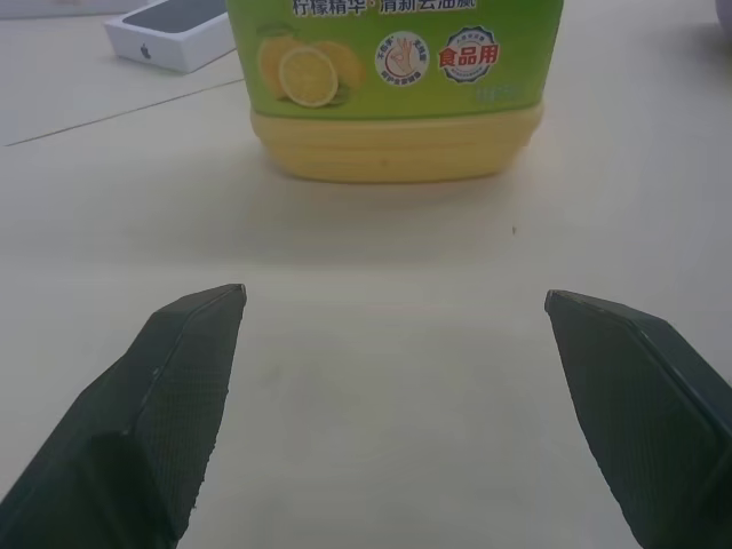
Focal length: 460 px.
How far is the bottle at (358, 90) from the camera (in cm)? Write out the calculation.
True span ≈ 12.4 cm
Opposite edges: (248, 90), (542, 90)
Apparent span = 542 - 248 = 294 px
Distance from the camera = focal length × true span / apparent span = 460 × 12.4 / 294 = 19.4 cm
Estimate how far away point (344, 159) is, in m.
0.21
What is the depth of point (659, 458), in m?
0.06
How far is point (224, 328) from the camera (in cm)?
8.7
